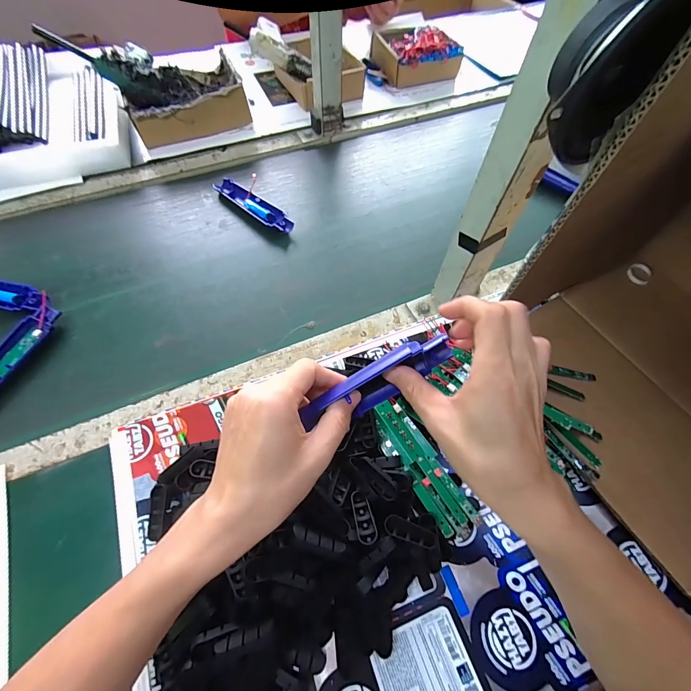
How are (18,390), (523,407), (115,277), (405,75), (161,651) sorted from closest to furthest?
1. (523,407)
2. (161,651)
3. (18,390)
4. (115,277)
5. (405,75)

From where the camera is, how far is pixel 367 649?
0.294 meters

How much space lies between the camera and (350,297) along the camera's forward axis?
517mm

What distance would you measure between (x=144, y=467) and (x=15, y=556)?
0.434 feet

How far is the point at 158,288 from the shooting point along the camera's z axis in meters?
0.507

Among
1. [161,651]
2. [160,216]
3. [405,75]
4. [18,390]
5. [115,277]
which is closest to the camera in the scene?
[161,651]

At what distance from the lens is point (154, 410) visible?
412 millimetres

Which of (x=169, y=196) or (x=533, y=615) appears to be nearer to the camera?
(x=533, y=615)

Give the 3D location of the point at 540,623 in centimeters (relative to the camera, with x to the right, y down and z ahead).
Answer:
(17.3, 24.8, 31.1)

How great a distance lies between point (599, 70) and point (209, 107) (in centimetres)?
65.5

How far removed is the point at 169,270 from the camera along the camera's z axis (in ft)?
1.717

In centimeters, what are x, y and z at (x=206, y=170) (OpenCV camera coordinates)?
(-25.5, -32.2, 64.2)

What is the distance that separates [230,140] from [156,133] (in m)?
0.129

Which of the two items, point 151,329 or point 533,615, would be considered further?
point 151,329

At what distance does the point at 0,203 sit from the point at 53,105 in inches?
9.39

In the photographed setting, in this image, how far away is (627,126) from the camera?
0.217m

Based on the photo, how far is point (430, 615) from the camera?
0.314 meters

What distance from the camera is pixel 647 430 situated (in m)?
0.459

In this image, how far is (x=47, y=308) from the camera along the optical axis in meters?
0.460

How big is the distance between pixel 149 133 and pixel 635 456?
0.927 m

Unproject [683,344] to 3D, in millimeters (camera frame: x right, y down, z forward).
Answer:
(479, -1, 495)

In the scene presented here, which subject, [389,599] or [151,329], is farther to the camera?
[151,329]

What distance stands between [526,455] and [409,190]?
21.66 inches
